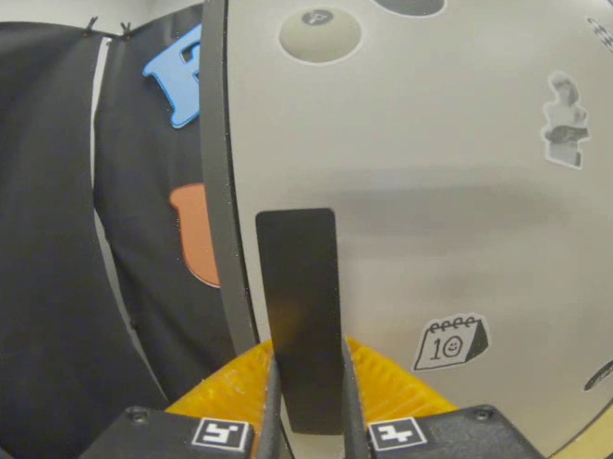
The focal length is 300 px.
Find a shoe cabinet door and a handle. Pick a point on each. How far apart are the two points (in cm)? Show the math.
Shoe cabinet door: at (445, 166), depth ~ 13.1 cm
Handle: at (302, 313), depth ~ 12.0 cm
Gap across the image ~ 10.1 cm
Depth gap = 13.1 - 12.0 = 1.1 cm
Distance = sqrt(gap across the image**2 + depth gap**2) = sqrt(10.1**2 + 1.1**2) = 10.2 cm
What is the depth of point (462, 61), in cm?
11.8
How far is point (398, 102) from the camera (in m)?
0.129
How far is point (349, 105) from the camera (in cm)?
13.3
